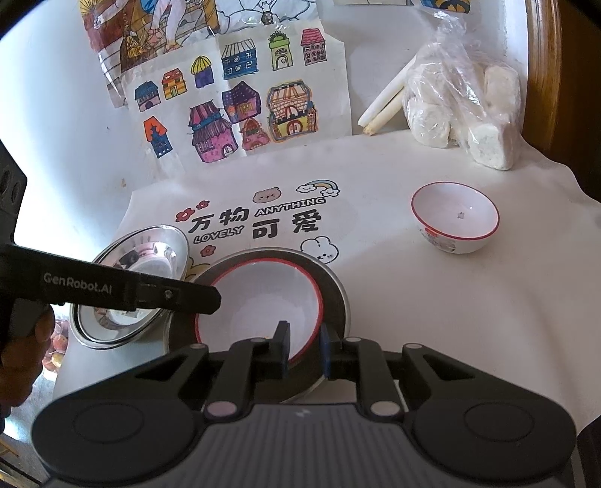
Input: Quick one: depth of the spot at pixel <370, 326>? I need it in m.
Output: approx. 0.206 meters
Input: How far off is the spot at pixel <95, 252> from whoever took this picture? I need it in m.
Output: approx. 0.576 meters
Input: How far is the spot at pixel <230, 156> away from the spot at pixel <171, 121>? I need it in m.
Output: approx. 0.128 meters
